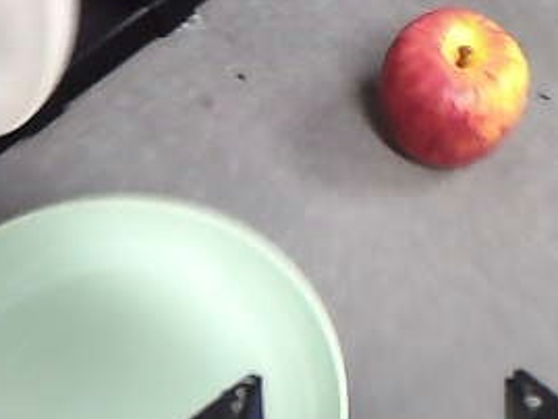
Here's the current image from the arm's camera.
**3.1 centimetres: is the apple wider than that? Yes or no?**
Yes.

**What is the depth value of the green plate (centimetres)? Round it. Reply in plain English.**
From the lens, the green plate is about 42 centimetres away.

